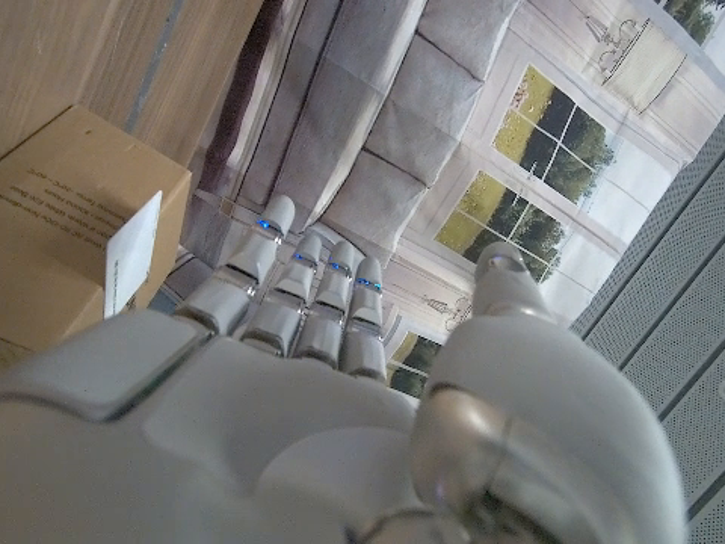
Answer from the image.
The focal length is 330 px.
point (x=675, y=174) observed depth:
70.8 cm.
the card vs point (x=461, y=197) closest:
The card.
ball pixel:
Not in frame.
